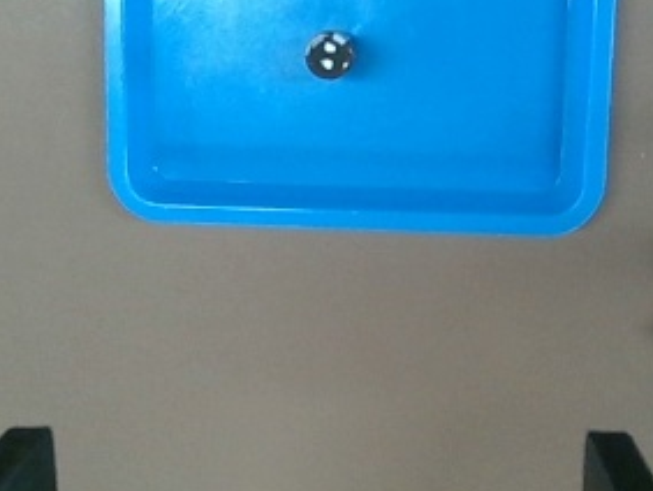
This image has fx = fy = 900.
The z-distance from the camera to the surface at (566, 316) is 64.1 cm.
The distance from the camera to the surface at (596, 404) is 65.6 cm.
Looking through the camera, the surface at (100, 438) is about 69.8 cm away.
The surface at (258, 119) sits 62.3 cm from the camera.
The surface at (647, 362) sits 64.4 cm from the camera.
Between the surface at (100, 438) and the surface at (596, 404), the distance is 36.6 cm.
